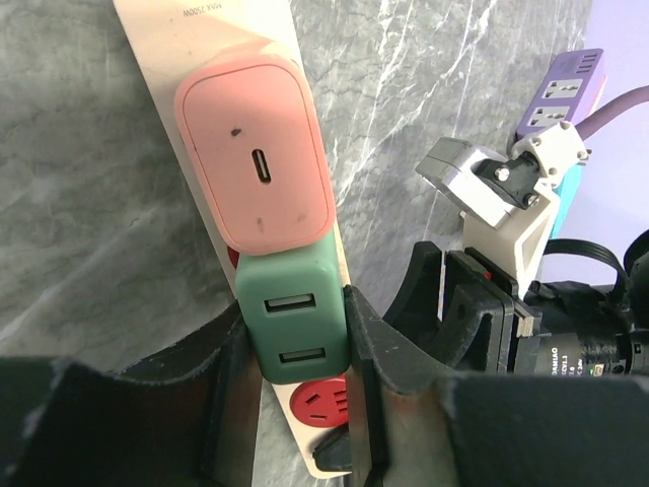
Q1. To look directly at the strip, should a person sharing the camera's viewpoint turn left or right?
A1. left

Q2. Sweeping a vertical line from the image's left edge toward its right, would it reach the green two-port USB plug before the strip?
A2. no

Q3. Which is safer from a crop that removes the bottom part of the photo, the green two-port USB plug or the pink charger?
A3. the pink charger

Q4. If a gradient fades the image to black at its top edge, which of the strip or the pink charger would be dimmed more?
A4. the strip

